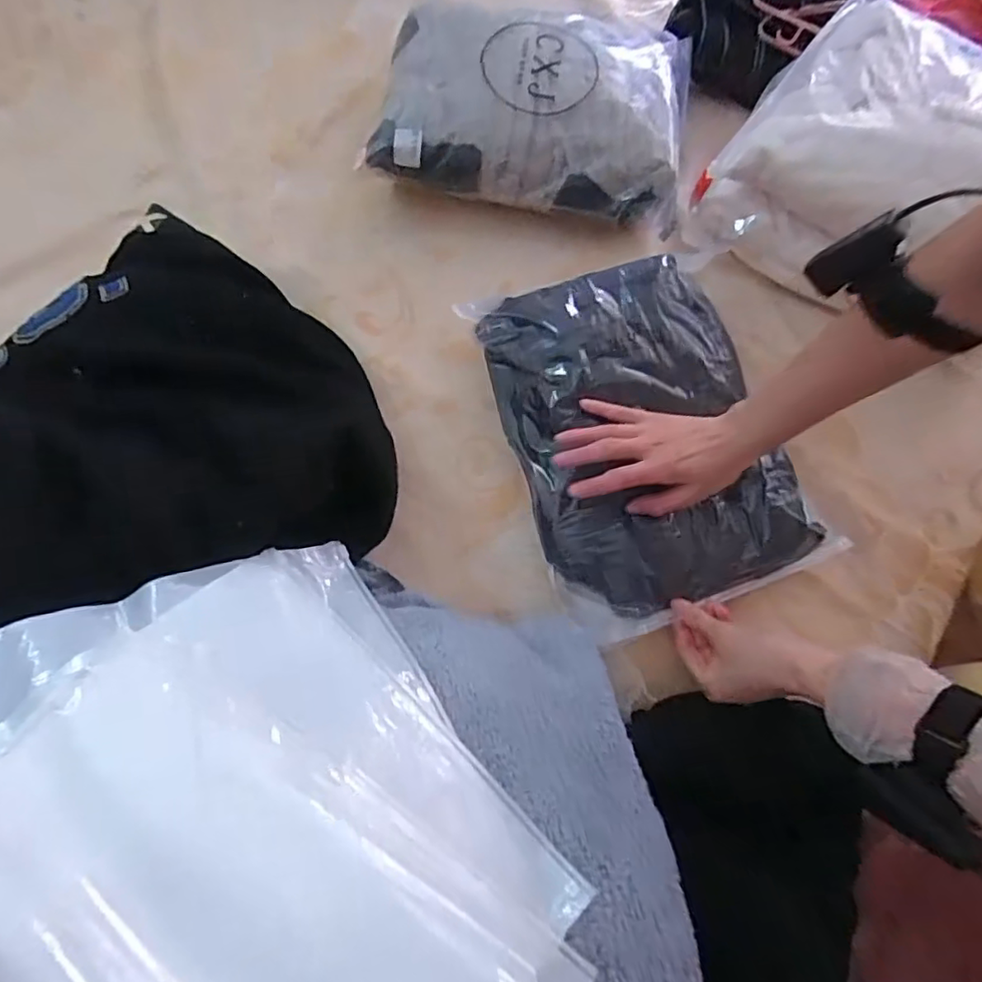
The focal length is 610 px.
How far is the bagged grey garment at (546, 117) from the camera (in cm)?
71.5
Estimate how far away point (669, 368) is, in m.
0.579
